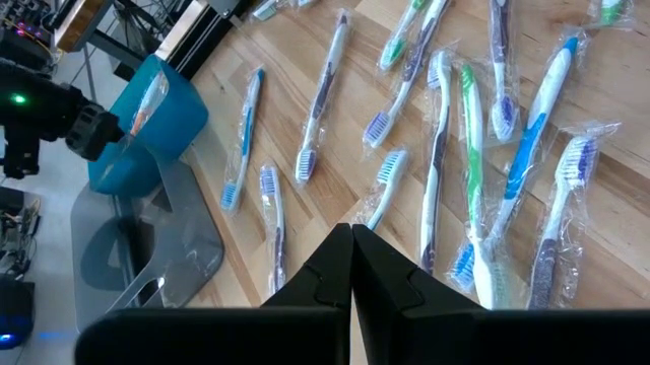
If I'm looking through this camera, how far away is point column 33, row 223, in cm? 306.2 cm.
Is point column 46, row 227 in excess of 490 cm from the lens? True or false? False.
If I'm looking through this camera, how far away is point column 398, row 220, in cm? 25.8 cm.
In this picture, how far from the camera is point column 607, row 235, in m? 0.184 m.
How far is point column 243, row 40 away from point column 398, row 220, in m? 0.368 m.
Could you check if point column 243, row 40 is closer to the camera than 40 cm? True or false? False.
